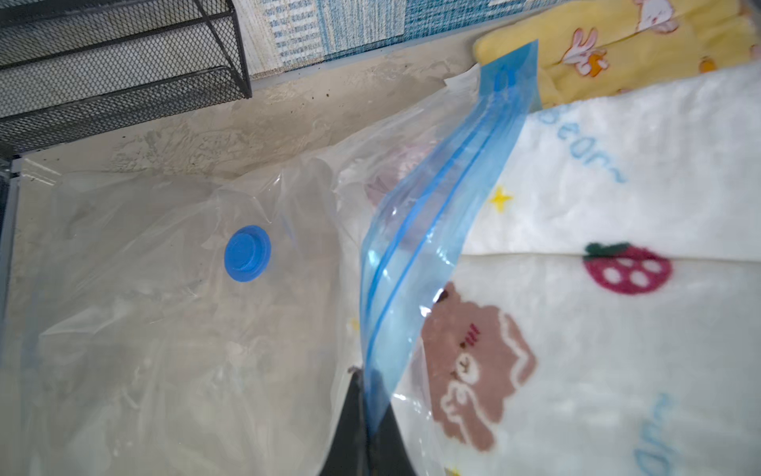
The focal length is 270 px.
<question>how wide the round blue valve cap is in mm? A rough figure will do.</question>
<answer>~49 mm</answer>
